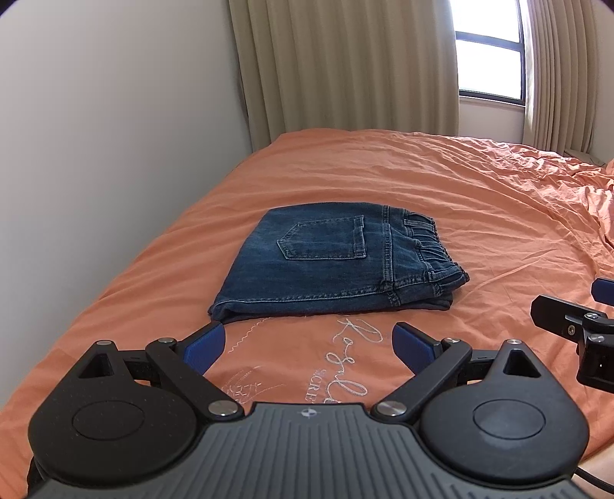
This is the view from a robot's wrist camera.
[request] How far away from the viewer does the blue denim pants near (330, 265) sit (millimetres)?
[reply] 430
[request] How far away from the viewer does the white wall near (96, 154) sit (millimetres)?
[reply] 705
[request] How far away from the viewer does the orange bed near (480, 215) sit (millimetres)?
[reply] 534
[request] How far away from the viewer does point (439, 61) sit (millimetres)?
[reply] 1201
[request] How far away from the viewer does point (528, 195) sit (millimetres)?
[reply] 563
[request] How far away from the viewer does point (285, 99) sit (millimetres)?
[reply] 1528
